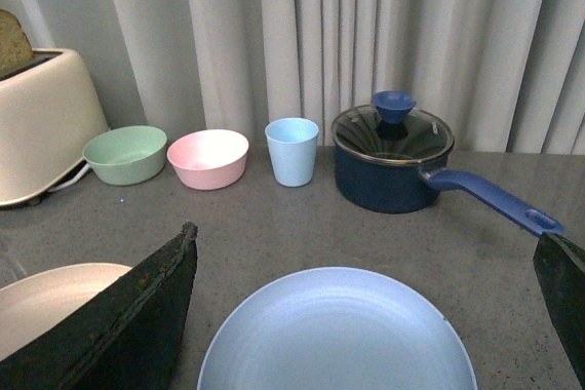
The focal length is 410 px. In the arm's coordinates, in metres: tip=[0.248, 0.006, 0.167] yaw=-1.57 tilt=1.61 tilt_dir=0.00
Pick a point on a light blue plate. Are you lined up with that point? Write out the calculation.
Light blue plate: at (339, 333)
Spot straight below the gripper: below the picture
Offset right in the picture ~ -0.005 m
Offset up in the picture ~ 0.187 m
Picture right, in the arm's axes = (cos(yaw), sin(yaw)) = (cos(-1.57), sin(-1.57)) = (0.001, -1.000)
Picture up, in the arm's axes = (-sin(yaw), cos(yaw)) = (1.000, 0.001)
Move = offset right * picture right + offset up * picture up = -0.005 * (0.001, -1.000) + 0.187 * (1.000, 0.001) = (0.187, 0.005) m
Target = tip + move = (0.248, 0.006) + (0.187, 0.005) = (0.435, 0.011) m
Length of the move = sqrt(0.187**2 + 0.005**2) = 0.187 m
Lined up (within 0.02 m)? 0.187 >= 0.02, so no
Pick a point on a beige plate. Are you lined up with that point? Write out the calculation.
Beige plate: at (51, 295)
Spot straight below the gripper: below the picture
Offset right in the picture ~ -0.291 m
Offset up in the picture ~ 0.213 m
Picture right, in the arm's axes = (cos(yaw), sin(yaw)) = (cos(-1.57), sin(-1.57)) = (0.001, -1.000)
Picture up, in the arm's axes = (-sin(yaw), cos(yaw)) = (1.000, 0.001)
Move = offset right * picture right + offset up * picture up = -0.291 * (0.001, -1.000) + 0.213 * (1.000, 0.001) = (0.213, 0.291) m
Target = tip + move = (0.248, 0.006) + (0.213, 0.291) = (0.461, 0.297) m
Length of the move = sqrt(0.213**2 + 0.291**2) = 0.361 m
Lined up (within 0.02 m)? 0.361 >= 0.02, so no
